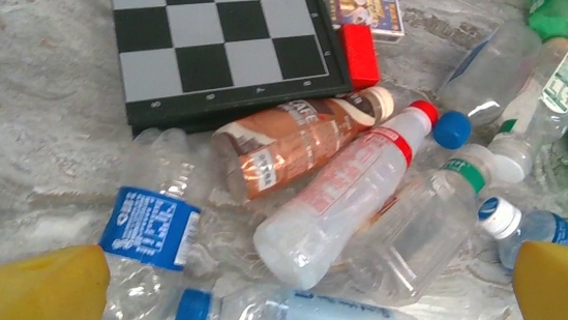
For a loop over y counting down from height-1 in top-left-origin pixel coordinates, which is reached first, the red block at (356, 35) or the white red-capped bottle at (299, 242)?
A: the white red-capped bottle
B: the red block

A

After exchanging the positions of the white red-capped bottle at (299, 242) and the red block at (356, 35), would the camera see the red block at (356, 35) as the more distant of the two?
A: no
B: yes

A

